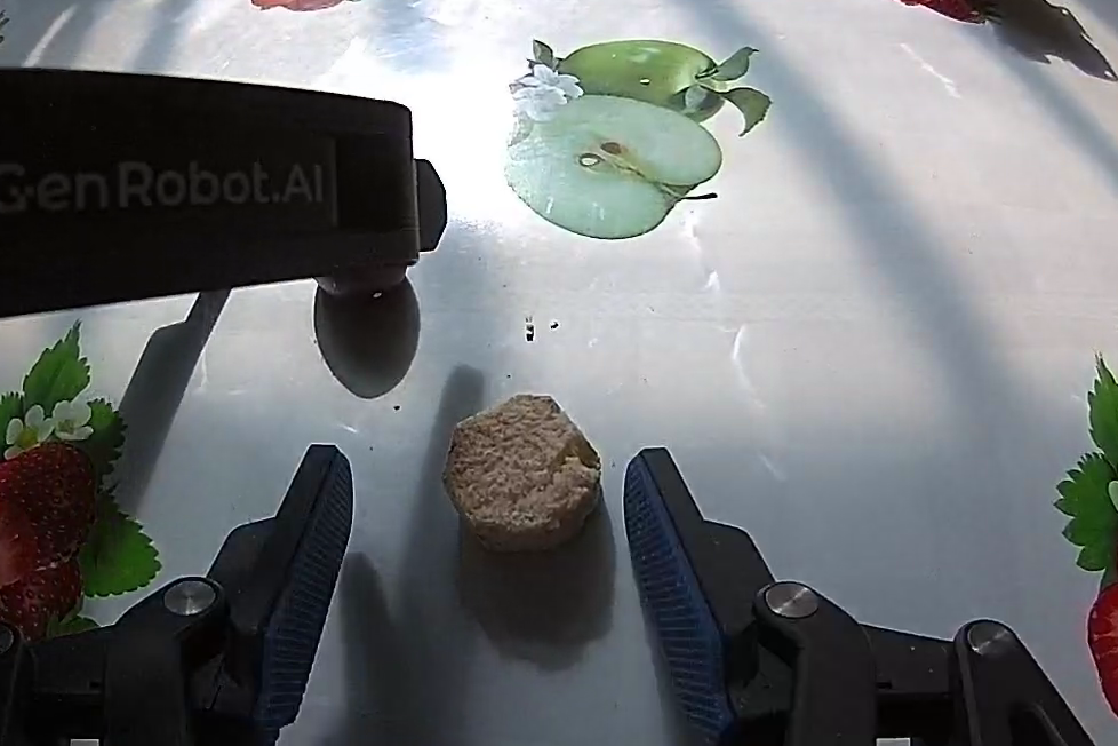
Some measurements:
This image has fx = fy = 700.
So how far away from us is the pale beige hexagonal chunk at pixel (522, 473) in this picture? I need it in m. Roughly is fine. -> 0.11
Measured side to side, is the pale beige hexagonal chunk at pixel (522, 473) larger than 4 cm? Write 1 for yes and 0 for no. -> 0
